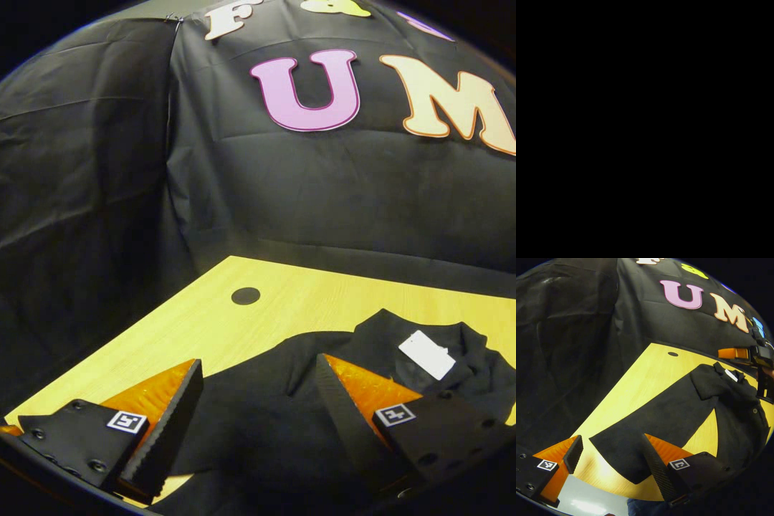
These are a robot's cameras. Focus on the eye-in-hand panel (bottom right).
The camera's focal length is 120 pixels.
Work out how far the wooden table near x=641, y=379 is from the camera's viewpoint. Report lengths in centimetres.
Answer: Roughly 28.6 centimetres
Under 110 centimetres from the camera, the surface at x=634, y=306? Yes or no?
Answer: Yes
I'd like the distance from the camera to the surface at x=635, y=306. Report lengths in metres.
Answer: Roughly 0.636 metres
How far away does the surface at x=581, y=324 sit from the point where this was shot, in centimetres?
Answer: Roughly 36.7 centimetres
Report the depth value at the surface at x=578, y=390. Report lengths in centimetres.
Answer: Roughly 46.9 centimetres
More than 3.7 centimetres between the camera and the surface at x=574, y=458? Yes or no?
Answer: Yes
